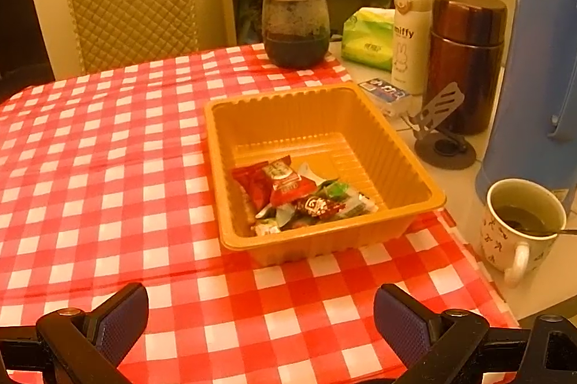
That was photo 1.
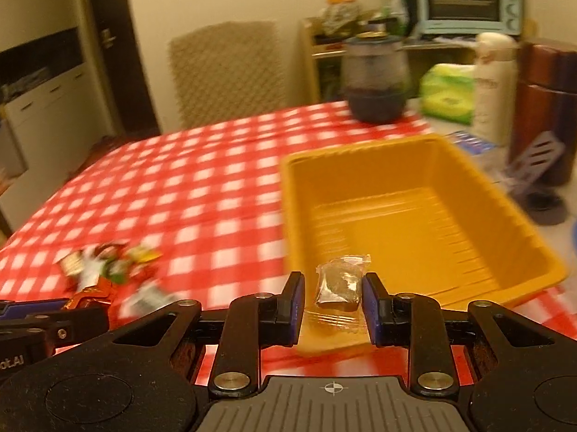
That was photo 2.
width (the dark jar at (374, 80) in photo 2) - 12.6 centimeters.
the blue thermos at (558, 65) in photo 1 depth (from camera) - 32.0 centimeters.
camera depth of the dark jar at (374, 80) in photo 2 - 59.8 centimeters.
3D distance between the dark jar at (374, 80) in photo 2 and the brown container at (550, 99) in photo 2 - 31.7 centimeters.
